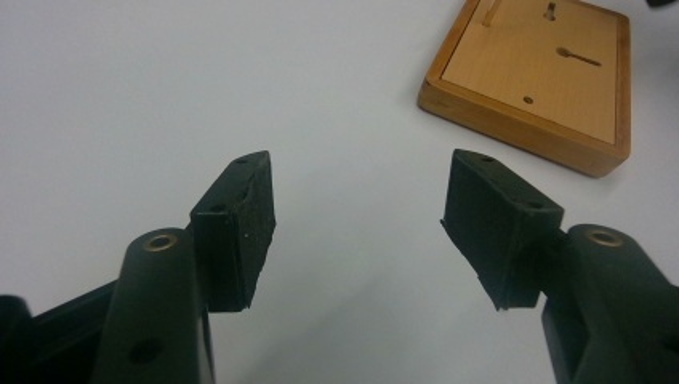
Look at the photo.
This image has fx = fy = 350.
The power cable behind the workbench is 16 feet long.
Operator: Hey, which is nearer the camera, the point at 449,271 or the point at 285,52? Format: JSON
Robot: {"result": "point at 449,271"}
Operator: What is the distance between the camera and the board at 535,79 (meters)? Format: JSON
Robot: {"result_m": 0.245}
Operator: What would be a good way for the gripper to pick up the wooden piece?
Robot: Grip it gently by opposite edges.
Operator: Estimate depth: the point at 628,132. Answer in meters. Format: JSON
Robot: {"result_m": 0.223}
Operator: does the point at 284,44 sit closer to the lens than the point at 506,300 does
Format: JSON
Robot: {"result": false}
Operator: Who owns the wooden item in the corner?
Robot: Can't tell from the photo.
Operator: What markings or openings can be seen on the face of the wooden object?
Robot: It has a dark keyhole-shaped slot and a small round hole, among other openings.
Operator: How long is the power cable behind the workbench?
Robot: 16 feet
